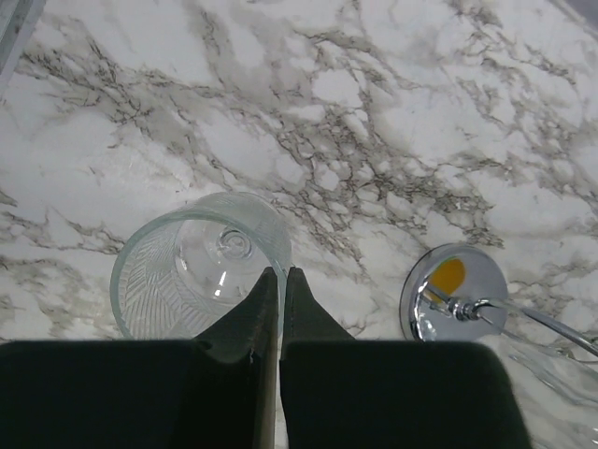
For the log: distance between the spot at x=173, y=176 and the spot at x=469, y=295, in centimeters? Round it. 35 centimeters
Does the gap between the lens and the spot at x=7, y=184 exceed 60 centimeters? no
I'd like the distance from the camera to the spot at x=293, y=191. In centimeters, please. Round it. 38 centimeters
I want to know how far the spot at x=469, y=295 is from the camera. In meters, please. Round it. 0.42 meters
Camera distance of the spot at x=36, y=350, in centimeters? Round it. 3 centimeters
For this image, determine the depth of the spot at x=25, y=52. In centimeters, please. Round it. 30 centimeters
